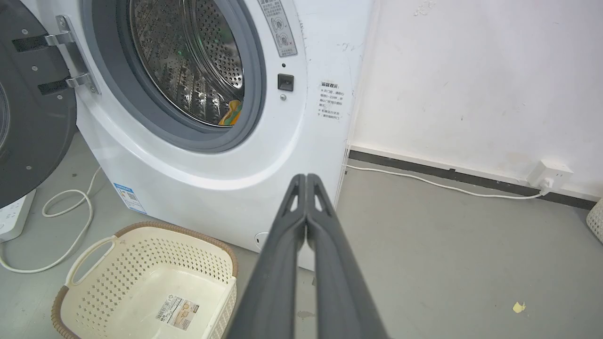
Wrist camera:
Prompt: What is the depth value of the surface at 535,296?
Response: 55.6 cm

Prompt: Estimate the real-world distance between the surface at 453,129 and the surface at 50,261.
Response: 127.5 cm

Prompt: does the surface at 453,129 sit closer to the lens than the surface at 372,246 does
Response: no

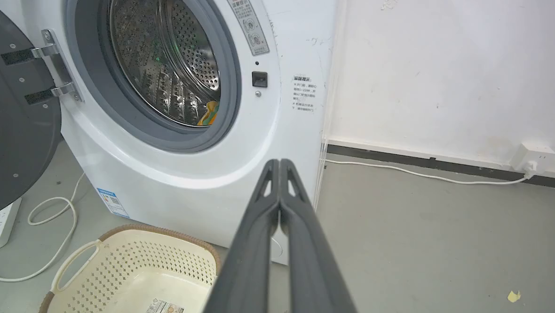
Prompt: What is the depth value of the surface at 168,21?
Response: 52.6 cm

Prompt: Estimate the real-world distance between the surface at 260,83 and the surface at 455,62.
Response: 66.6 cm

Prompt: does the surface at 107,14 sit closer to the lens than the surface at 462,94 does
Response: yes

